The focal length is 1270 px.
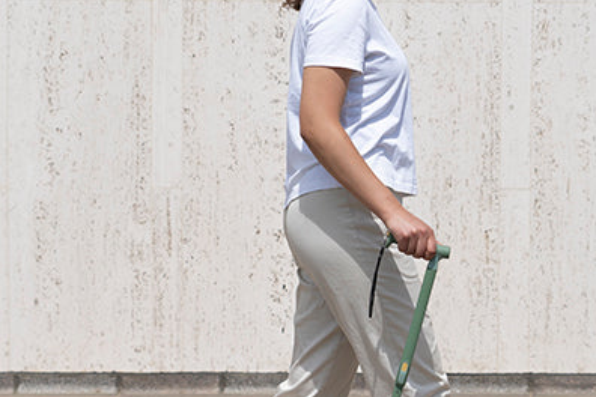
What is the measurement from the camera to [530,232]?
6761 millimetres

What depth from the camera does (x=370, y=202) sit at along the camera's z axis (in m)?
3.48

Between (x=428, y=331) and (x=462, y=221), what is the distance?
3.06m

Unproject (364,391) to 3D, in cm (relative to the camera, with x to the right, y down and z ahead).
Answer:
(36, 105, 685)

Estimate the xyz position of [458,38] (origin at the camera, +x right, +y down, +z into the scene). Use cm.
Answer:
(85, -85, 671)

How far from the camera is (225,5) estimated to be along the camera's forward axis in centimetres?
673

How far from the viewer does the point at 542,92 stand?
6.72m

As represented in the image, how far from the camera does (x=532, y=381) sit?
682 centimetres

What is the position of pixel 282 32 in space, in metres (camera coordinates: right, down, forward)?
(-0.08, -0.88, 6.73)

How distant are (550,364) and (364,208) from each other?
345 cm

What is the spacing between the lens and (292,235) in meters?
3.75

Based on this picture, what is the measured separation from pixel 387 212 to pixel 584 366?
369 centimetres

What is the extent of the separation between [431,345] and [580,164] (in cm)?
327

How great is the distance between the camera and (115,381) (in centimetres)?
687

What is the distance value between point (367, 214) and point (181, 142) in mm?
3203

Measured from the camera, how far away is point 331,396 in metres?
3.94

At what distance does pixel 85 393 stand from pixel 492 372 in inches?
86.9

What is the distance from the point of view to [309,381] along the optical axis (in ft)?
12.8
